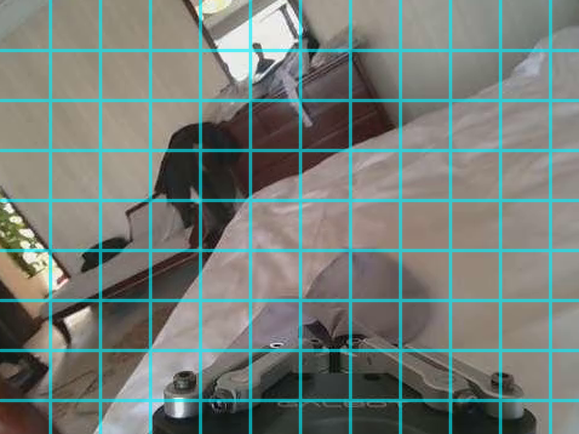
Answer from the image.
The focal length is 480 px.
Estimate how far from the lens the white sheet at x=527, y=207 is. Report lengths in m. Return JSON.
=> {"answer_m": 0.72}
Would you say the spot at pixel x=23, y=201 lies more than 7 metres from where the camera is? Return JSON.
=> {"answer": false}
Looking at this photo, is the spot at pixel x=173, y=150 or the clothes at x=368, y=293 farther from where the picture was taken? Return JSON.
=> {"answer": "spot at pixel x=173, y=150"}
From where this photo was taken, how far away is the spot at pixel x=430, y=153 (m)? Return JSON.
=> {"answer_m": 1.21}
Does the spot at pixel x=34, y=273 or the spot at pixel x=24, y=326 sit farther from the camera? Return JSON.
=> {"answer": "spot at pixel x=34, y=273"}
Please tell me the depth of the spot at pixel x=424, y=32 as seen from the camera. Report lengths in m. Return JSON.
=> {"answer_m": 3.31}
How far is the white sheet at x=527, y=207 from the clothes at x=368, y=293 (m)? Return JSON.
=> {"answer_m": 0.29}
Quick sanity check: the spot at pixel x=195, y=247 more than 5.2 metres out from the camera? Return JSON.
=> {"answer": false}
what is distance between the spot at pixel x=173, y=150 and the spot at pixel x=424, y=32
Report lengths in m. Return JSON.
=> {"answer_m": 1.92}
